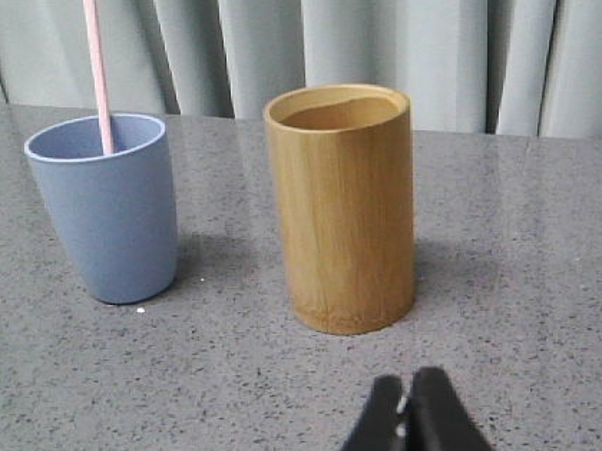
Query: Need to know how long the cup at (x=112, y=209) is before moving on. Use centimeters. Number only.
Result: 11.9
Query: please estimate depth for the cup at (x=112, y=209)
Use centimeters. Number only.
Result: 40.6
